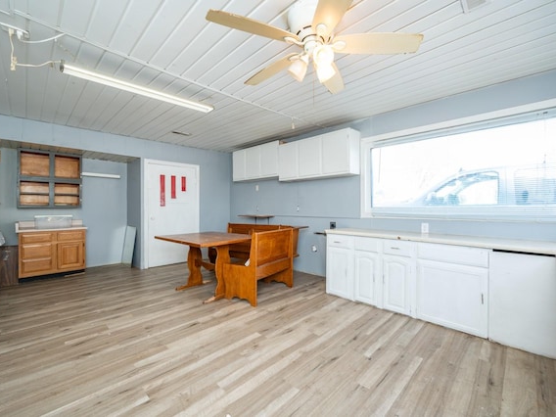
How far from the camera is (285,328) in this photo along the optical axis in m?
2.65

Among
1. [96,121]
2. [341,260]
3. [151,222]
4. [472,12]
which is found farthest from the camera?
[151,222]

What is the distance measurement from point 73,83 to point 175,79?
1173 millimetres

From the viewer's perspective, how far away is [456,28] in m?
1.91

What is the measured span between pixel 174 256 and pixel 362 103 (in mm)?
4747

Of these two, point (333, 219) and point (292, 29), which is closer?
point (292, 29)

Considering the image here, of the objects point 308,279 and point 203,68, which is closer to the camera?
point 203,68

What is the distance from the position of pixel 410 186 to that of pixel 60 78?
4.35 metres

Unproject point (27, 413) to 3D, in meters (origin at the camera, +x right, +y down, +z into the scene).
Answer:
(-1.49, 1.23, 1.64)

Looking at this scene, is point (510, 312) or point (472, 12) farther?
point (510, 312)

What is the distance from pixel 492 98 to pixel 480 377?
281 centimetres

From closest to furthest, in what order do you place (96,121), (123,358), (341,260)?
(123,358) < (341,260) < (96,121)

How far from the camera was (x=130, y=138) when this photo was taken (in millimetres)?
5102

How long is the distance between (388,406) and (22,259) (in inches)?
216

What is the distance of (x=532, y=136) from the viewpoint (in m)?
2.57

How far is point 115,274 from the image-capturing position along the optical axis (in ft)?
16.1

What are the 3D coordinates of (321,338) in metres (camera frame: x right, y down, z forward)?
(0.42, 1.23, 2.44)

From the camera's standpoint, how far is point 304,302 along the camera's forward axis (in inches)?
131

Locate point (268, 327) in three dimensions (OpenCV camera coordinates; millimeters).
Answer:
(-86, 1222, 2676)

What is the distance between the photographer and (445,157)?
3195mm

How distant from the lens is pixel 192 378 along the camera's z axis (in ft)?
6.32

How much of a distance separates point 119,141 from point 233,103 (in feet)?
9.26

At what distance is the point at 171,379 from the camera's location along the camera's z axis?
1.92 metres
